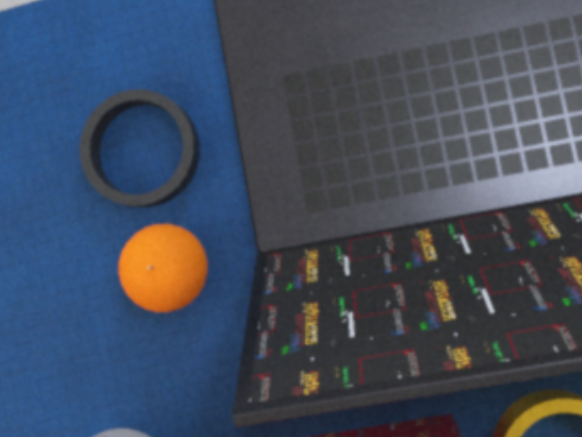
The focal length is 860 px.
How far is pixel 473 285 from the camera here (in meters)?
0.549

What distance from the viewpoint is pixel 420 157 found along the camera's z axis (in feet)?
2.172

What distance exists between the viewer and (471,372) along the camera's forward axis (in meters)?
0.464

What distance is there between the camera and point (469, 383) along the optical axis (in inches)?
18.16

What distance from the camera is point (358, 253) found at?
62.9cm

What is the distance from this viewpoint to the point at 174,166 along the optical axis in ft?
2.286
